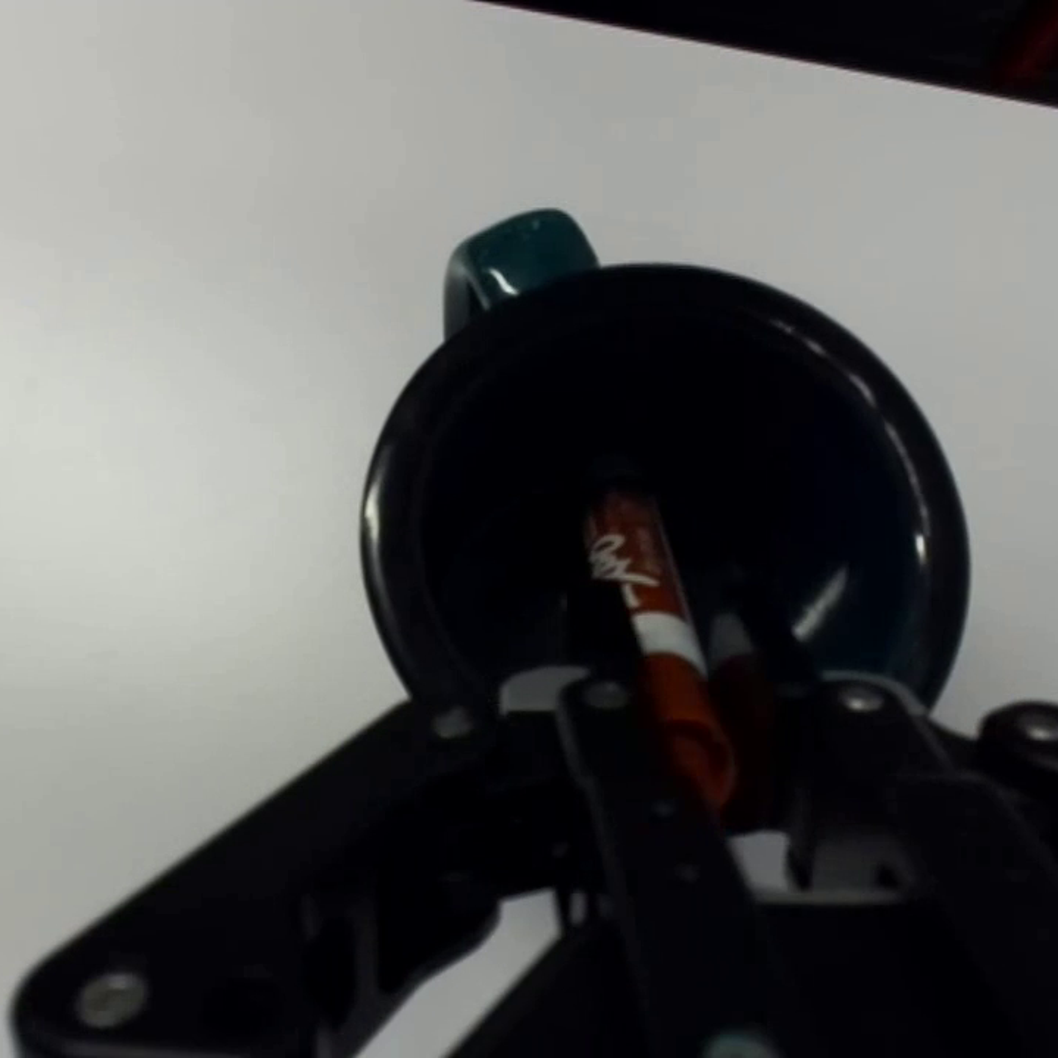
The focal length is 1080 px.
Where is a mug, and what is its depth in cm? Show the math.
Location: (660, 365)
Opposite edges: (369, 468), (941, 451)
Size in the image = sqrt((941 - 369)^2 + (468 - 451)^2) = 572 px
Real size ≈ 10.0 cm
Depth = focal length * real size / size in the image = 1080 * 10.0 / 572 = 18.9 cm
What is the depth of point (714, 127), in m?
0.319
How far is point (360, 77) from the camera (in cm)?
31.8
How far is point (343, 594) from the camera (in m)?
0.272
